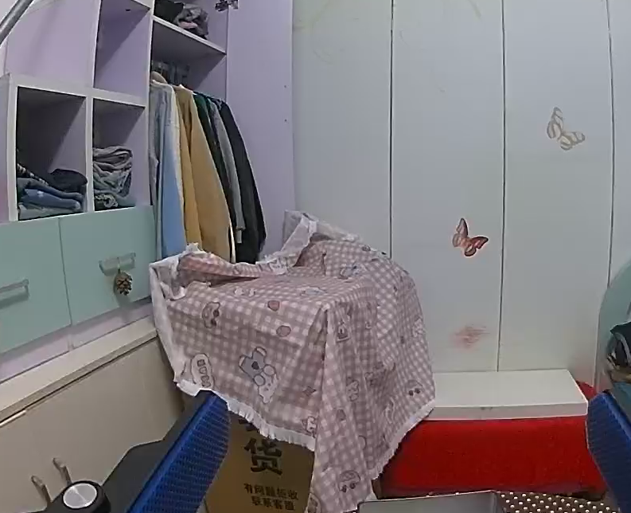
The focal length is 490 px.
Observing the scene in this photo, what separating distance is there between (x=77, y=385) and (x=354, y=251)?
0.963m

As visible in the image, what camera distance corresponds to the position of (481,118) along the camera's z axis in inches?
63.10

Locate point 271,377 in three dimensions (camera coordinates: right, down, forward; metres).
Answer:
(-0.102, 0.266, 1.069)

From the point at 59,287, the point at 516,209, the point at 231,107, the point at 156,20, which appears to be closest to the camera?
the point at 59,287

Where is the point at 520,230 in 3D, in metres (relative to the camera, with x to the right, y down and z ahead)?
(0.715, -0.093, 1.617)

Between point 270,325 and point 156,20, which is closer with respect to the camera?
point 270,325

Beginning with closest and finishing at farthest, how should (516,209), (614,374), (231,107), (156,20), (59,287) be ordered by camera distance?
(59,287), (156,20), (614,374), (516,209), (231,107)

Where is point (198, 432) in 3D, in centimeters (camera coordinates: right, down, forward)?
(-2.9, 4.0, 10.8)

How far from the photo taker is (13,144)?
847 mm

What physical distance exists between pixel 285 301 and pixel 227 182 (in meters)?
0.611

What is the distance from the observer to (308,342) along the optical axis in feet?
3.413

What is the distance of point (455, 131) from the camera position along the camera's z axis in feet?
5.361

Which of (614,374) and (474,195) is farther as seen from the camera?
(474,195)

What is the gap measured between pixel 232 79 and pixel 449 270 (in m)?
1.063

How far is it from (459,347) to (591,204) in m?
0.715

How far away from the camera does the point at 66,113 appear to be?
3.503 feet

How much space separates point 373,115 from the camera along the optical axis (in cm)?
170.4

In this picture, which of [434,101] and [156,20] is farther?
[434,101]

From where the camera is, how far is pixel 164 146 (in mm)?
1321

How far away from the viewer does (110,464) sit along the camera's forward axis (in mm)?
937

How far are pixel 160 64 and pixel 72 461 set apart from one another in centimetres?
132.1

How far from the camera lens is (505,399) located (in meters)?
1.448

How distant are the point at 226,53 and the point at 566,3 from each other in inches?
49.99
